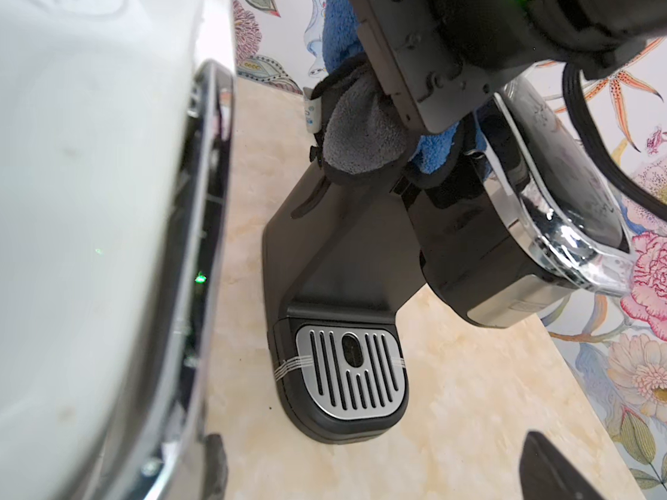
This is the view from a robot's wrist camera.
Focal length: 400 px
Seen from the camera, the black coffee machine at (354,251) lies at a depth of 27.7 cm.
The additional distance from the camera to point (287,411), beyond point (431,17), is 17.0 cm.
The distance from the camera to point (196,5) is 8.8 cm.
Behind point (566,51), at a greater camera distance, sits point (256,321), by 23.0 cm.
